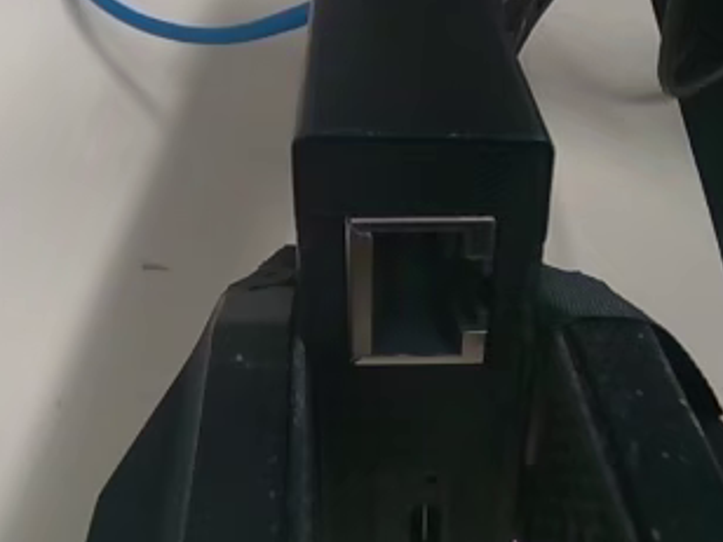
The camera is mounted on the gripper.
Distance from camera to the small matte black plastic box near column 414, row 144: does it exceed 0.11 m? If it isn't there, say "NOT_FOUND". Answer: No.
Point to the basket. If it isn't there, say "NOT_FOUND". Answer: NOT_FOUND
